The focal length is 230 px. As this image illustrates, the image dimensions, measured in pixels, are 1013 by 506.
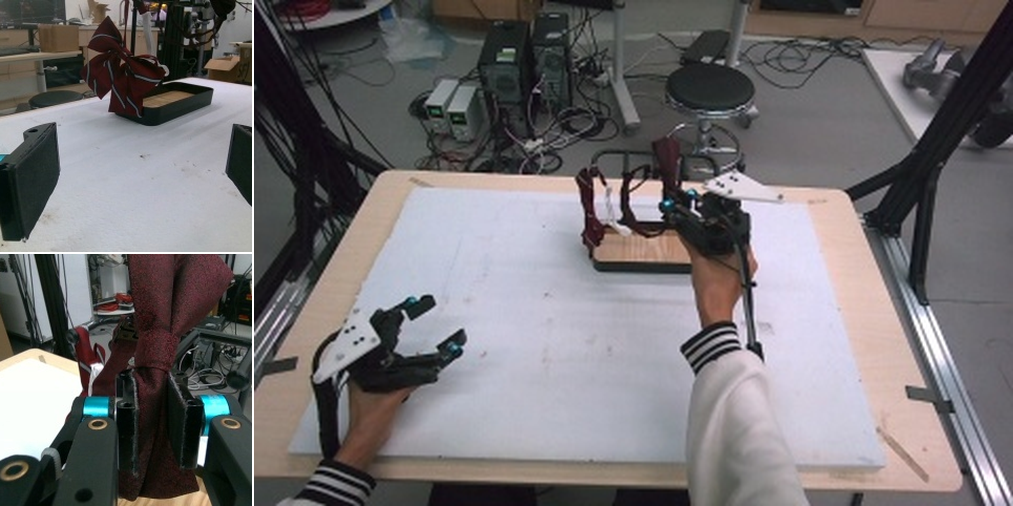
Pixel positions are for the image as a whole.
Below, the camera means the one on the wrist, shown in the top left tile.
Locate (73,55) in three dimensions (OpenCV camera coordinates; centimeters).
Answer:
(-37.6, -50.2, 160.4)

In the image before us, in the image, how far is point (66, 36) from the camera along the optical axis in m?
1.596

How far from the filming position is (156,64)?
0.327m

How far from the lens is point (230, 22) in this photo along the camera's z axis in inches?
141.03

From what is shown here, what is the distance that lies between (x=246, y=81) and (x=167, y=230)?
100.06 inches

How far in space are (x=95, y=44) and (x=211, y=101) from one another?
0.845ft

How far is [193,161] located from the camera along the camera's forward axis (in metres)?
0.263

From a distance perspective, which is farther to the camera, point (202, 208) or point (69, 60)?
point (69, 60)

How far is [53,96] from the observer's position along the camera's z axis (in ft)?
4.385

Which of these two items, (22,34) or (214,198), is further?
(22,34)

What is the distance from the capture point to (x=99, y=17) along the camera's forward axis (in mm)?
2887

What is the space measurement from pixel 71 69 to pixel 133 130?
2727 millimetres

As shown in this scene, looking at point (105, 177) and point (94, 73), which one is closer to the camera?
point (105, 177)

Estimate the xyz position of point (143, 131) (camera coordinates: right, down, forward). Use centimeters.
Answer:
(2.5, 0.8, 33.6)

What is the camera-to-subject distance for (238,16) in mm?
3495

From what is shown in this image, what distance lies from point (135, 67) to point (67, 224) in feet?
0.764

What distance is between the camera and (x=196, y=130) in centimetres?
34.4

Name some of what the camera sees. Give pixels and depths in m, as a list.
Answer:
- striped bow (124,74): 0.352 m
